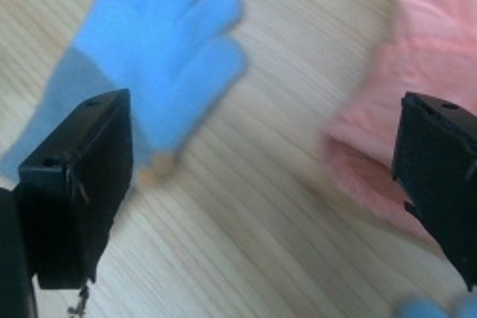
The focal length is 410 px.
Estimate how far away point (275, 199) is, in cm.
17.4
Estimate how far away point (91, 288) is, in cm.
16.8
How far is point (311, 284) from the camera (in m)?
0.162
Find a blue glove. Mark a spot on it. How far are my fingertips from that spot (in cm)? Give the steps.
Where the fingertips would meet: pixel (255, 124), depth: about 11.2 cm
Blue glove: pixel (152, 48), depth: about 19.3 cm
Forward = object depth - fingertip depth = 19.3 - 11.2 = 8.1 cm
Right of the fingertips: about -4.2 cm
Down from the fingertips: about -3.1 cm
Distance = sqrt(forward^2 + right^2 + down^2) = sqrt(8.1^2 + (-4.2)^2 + (-3.1)^2) = 9.6 cm
